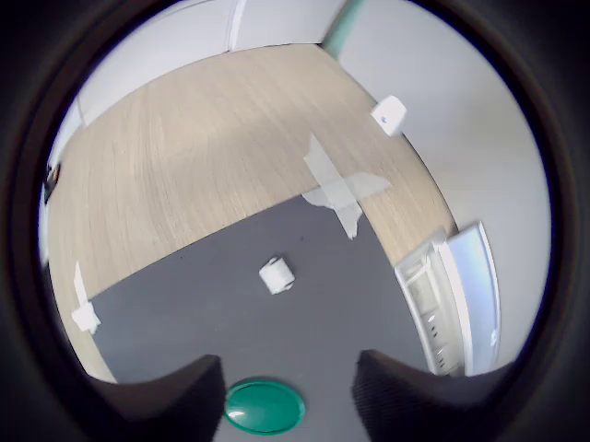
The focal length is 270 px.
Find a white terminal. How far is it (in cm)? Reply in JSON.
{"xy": [277, 273], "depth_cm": 23.8}
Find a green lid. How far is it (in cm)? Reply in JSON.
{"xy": [265, 407], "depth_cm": 19.7}
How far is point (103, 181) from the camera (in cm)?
23.0
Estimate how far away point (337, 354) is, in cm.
23.4
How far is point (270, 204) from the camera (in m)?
0.268
